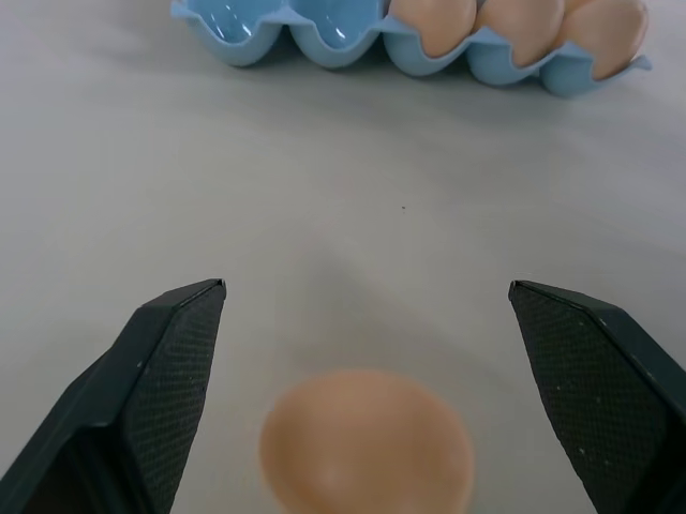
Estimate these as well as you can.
**Question:** Work out how far the spot at pixel (405,404) is from the camera's viewpoint. Tell me briefly.
**Answer:** Close to 107 millimeters.

**Question:** which one closer to camera, the spot at pixel (398,343) or the spot at pixel (122,356)? Tell me briefly.
**Answer:** The spot at pixel (122,356) is closest.

**Question:** If I'm looking through this camera, how far away is the spot at pixel (329,352)? Tell me briefly.
**Answer:** Somewhere near 121 millimeters.

**Question:** Compute the norm of the vector from the spot at pixel (329,352) to the spot at pixel (405,404). Tell me briefly.
**Answer:** About 26 millimeters apart.

**Question:** Please verify whether the lens is less than 50 millimeters from the spot at pixel (642,444). (Y/N)
**Answer:** N

**Question:** Of the two, the spot at pixel (170,444) and the spot at pixel (466,457), which one is farther back? Tell me briefly.
**Answer:** The spot at pixel (466,457).

**Question:** How far are the spot at pixel (398,343) and the spot at pixel (642,444) from each other? Tell me briefly.
**Answer:** I'd say 73 millimeters.

**Question:** Between the spot at pixel (466,457) and the spot at pixel (170,444), how far is it? Tell me briefly.
**Answer:** That's roughly 67 millimeters.

